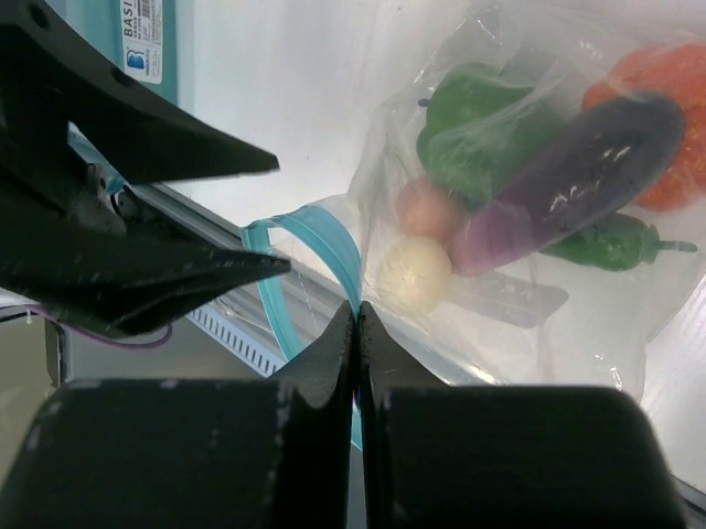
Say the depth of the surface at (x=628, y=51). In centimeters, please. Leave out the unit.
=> 24.9
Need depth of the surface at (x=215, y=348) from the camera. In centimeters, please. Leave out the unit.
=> 54.1
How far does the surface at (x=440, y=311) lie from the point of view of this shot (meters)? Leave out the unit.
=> 0.364
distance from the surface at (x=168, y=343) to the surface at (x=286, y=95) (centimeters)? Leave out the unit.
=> 39.2
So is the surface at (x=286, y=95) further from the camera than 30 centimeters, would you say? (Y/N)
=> Y
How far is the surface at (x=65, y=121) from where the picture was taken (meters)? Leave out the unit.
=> 0.175
